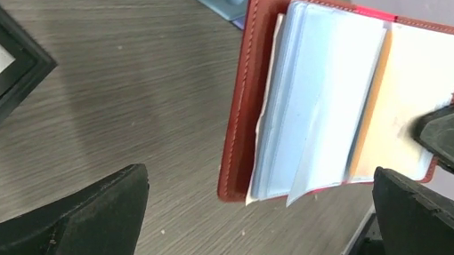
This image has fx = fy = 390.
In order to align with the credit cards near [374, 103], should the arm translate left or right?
Right.
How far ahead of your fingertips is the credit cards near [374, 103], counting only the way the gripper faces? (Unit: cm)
6.2 centimeters.
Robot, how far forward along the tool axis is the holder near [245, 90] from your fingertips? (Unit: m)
0.040 meters.
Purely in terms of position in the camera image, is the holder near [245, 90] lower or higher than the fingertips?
Higher.
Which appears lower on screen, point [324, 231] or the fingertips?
Point [324, 231].
